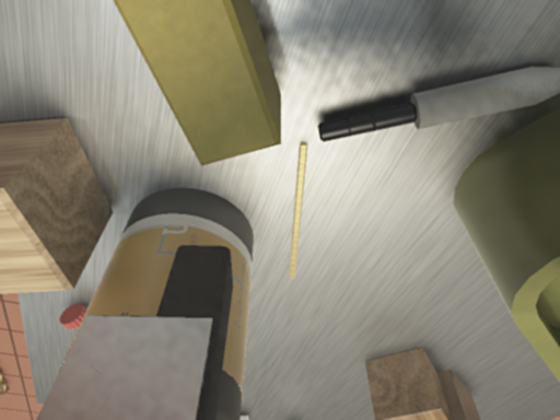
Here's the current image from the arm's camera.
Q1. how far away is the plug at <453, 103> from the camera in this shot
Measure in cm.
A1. 11.0 centimeters, roughly.

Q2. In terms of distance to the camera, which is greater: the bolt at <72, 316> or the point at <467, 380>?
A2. The more distant is the point at <467, 380>.

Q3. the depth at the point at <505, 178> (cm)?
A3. It's roughly 11.9 centimeters from the lens.

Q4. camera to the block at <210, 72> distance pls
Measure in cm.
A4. The camera is 8.2 centimeters from the block at <210, 72>.

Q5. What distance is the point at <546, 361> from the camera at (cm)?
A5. 12.9 centimeters, roughly.

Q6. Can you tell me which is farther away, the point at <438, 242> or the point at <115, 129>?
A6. The point at <438, 242> is the more distant one.

